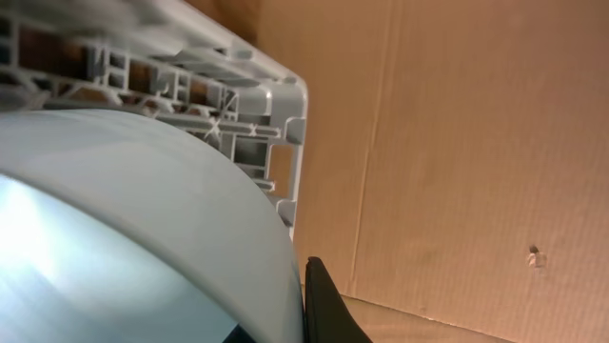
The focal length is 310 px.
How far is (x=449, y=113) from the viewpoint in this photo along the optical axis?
0.348 meters

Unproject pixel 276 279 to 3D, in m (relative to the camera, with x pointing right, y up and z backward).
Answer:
(-0.006, -0.025, -0.070)

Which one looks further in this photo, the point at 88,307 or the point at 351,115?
the point at 351,115

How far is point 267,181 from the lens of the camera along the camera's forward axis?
1.167ft

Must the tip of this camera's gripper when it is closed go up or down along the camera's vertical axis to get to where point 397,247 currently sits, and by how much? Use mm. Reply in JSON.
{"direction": "down", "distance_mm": 63}

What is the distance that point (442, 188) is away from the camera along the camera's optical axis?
1.187ft

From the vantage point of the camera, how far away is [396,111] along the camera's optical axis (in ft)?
1.210

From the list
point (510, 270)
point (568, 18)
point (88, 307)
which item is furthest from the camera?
point (510, 270)

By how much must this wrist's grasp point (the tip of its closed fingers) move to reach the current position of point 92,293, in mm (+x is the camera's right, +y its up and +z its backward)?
(-80, -13, -23)

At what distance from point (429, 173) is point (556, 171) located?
0.404ft

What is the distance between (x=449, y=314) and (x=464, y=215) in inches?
5.07

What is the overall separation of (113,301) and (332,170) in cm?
31.5

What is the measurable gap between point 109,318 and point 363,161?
0.319 m

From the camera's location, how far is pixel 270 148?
36.3cm

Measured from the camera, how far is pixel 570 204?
0.319m

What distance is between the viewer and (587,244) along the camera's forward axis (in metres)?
0.319

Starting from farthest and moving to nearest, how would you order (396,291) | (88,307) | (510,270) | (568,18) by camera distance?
1. (396,291)
2. (510,270)
3. (568,18)
4. (88,307)

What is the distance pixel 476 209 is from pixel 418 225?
2.64 inches

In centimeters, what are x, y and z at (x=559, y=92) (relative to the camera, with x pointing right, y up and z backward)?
(26.1, 7.8, -30.9)

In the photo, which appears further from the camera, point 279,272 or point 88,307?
point 88,307

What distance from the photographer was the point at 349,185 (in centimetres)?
40.3

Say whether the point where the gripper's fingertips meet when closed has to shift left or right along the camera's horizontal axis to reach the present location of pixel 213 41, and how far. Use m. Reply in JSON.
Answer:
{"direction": "left", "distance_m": 0.055}

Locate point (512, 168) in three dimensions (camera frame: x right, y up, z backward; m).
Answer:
(0.229, 0.002, -0.333)

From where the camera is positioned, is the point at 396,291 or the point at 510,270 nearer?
the point at 510,270

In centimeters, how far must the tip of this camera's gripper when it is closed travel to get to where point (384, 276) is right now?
34.4

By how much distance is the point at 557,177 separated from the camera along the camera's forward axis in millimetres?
320

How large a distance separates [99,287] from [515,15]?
1.346 feet
